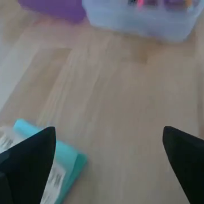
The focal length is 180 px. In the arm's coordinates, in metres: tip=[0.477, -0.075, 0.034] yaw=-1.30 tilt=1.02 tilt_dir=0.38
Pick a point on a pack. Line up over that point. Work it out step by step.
Pack: at (65, 158)
Going straight down, the gripper lands at: (116, 159)
Error right in the image: about -0.036 m
Error up in the image: about -0.002 m
Image right, in the arm's axes = (cos(yaw), sin(yaw)) = (cos(-1.30), sin(-1.30)) = (0.267, -0.964)
Image up, in the arm's axes = (-sin(yaw), cos(yaw)) = (0.964, 0.267)
Move = error right * image right + error up * image up = -0.036 * (0.267, -0.964) + (-0.002) * (0.964, 0.267) = (-0.012, 0.034) m
Goal = tip + move = (0.477, -0.075) + (-0.012, 0.034) = (0.465, -0.041) m
Distance to move = sqrt((-0.012)^2 + 0.034^2) = 0.036 m
Lined up already (within 0.02 m)? 0.036 >= 0.02, so no
